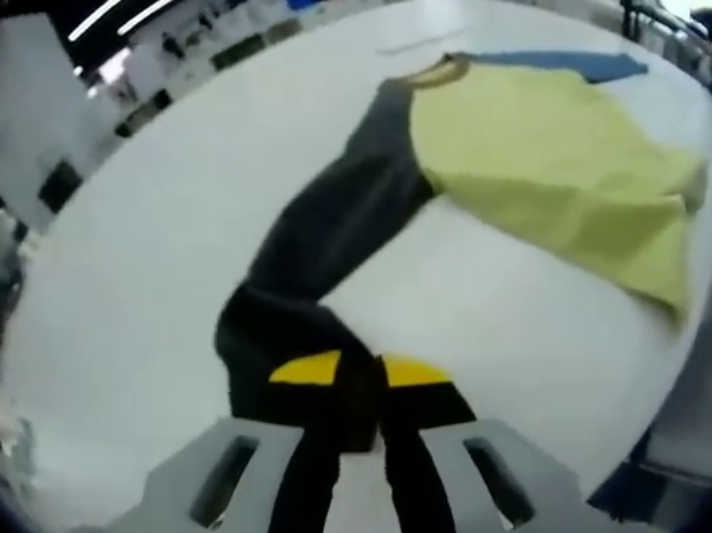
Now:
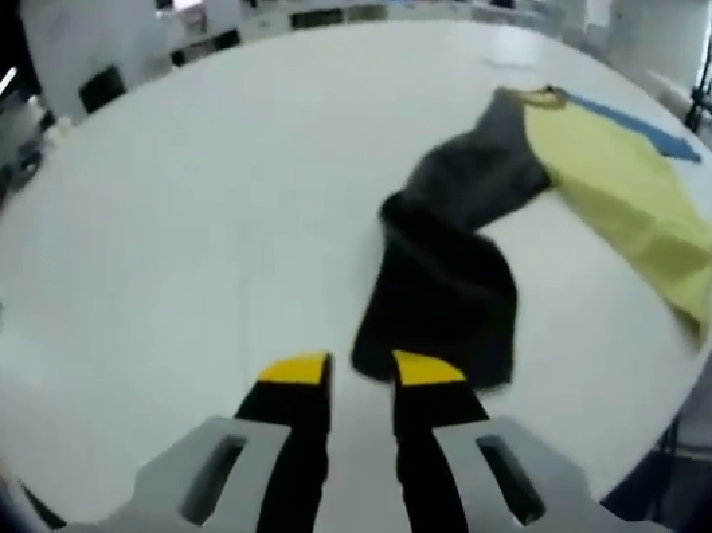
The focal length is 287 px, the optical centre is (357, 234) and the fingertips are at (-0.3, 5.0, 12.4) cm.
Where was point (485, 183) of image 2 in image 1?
[354, 216]
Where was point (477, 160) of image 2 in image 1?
[353, 184]
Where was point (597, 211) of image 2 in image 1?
[499, 204]
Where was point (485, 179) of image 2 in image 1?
[357, 209]
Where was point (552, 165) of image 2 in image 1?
[432, 166]
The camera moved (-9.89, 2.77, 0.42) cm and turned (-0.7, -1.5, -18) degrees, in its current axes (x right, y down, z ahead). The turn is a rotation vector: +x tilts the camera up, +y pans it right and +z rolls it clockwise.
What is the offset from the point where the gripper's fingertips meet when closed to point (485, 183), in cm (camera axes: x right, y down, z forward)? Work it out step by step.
In image 1: (354, 216)
Lens distortion: too large to triangulate
Depth ≈ 21.6 cm
Right of the camera ≈ 10.5 cm
Down from the camera ≈ -4.2 cm
From the fingertips = (right, down, depth) - fingertips = (10.5, -4.2, 21.6) - (-0.3, 5.0, 12.4) = (10.8, -9.2, 9.2) cm
Between the fingers? no
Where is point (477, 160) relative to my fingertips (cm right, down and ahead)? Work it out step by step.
In image 1: (353, 184)
Lens distortion: too large to triangulate
Depth ≈ 23.5 cm
Right of the camera ≈ 10.7 cm
Down from the camera ≈ -6.6 cm
From the fingertips = (right, down, depth) - fingertips = (10.7, -6.6, 23.5) - (-0.3, 5.0, 12.4) = (11.0, -11.6, 11.1) cm
Between the fingers? no
